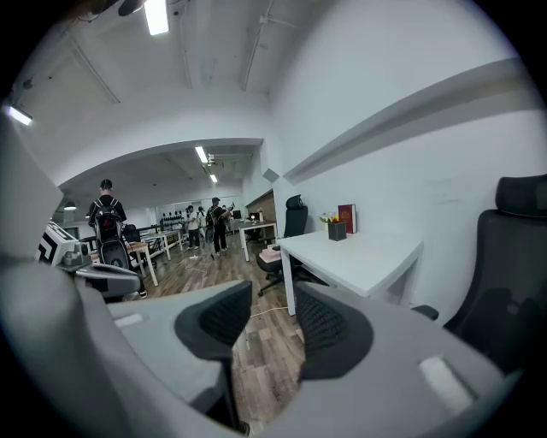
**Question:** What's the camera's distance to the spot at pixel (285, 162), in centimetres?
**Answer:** I'd estimate 167 cm.

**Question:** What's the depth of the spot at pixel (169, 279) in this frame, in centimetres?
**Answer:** Depth: 190 cm.

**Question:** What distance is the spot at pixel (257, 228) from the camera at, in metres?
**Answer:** Its depth is about 4.13 m.

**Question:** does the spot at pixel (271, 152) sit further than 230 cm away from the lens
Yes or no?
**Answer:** no

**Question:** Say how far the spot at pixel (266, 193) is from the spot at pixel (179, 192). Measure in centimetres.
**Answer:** I get 438 cm.

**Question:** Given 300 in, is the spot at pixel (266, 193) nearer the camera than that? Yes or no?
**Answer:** yes

